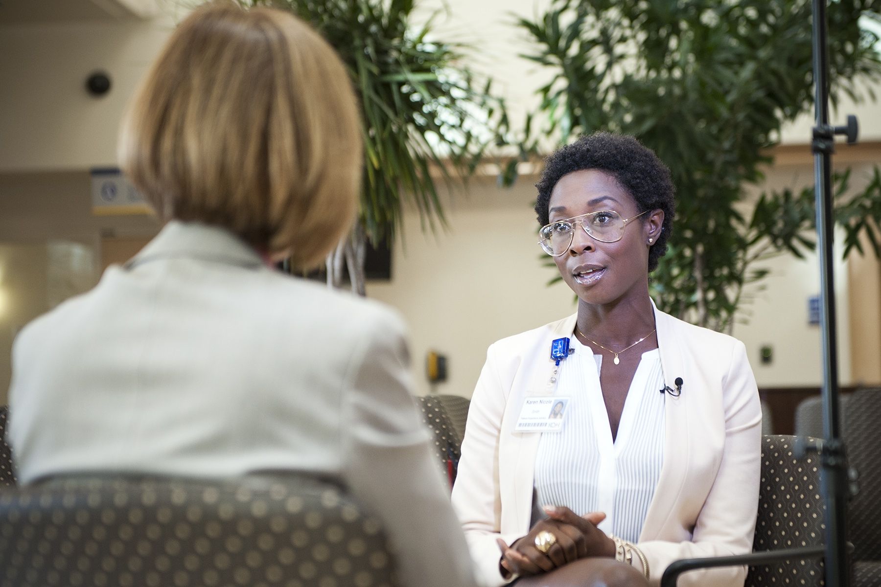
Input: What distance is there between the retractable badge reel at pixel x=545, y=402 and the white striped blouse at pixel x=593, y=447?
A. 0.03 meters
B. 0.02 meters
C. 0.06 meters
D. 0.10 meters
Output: D
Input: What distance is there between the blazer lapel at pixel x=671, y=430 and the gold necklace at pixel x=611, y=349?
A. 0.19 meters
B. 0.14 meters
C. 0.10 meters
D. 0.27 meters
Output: A
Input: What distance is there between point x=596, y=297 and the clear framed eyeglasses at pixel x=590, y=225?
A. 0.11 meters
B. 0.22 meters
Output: A
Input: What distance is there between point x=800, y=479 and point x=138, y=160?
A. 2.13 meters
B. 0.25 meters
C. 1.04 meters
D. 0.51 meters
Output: C
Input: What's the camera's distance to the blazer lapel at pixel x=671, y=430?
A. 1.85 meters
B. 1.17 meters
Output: A
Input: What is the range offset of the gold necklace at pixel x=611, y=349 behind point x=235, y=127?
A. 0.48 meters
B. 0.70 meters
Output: B
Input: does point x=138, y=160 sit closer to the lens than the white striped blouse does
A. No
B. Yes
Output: B
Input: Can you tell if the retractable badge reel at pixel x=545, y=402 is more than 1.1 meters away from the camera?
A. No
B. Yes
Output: B
